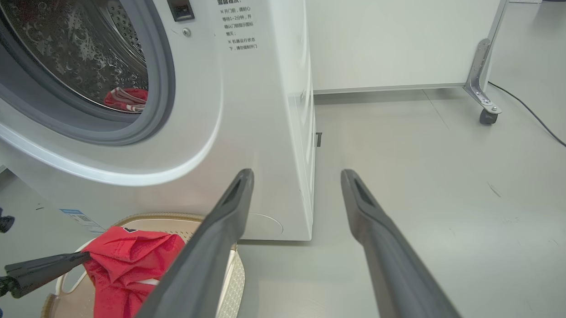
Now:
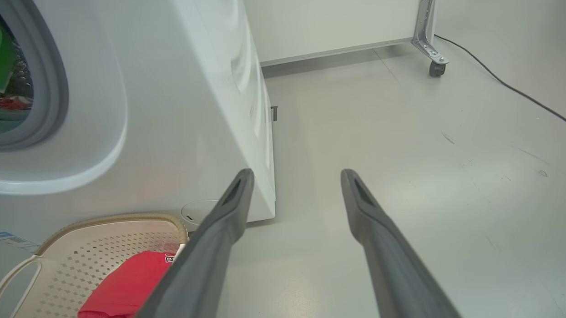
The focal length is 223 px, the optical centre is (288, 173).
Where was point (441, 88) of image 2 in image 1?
[490, 138]
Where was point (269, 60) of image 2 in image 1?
[321, 89]
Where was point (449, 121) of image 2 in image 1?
[496, 172]
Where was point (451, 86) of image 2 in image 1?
[502, 136]
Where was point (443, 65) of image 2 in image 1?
[495, 115]
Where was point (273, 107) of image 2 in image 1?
[318, 133]
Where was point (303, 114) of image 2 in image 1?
[346, 144]
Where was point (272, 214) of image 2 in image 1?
[308, 237]
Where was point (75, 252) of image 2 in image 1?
hidden
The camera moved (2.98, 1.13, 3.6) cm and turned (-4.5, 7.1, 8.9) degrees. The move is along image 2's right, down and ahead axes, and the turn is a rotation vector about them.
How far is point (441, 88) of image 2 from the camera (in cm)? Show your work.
Match in image 1: (490, 138)
Lens distortion: too large to triangulate
Estimated depth ≈ 66.2 cm
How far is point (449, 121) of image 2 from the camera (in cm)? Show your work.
Match in image 1: (496, 172)
Lens distortion: too large to triangulate
Estimated depth ≈ 56.6 cm
